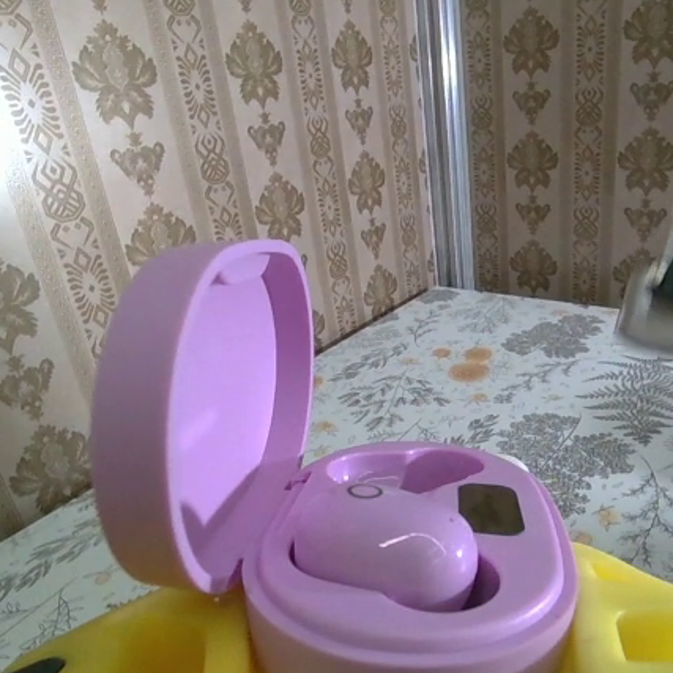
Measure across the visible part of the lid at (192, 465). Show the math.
Physical size: about 3.6 cm
Edges: (175, 587), (224, 244)
Size in pixels = sqrt((224 - 175)^2 + (587 - 244)^2) = 346 px
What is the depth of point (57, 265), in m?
0.453
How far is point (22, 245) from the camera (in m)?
0.432
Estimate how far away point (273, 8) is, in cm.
57.3
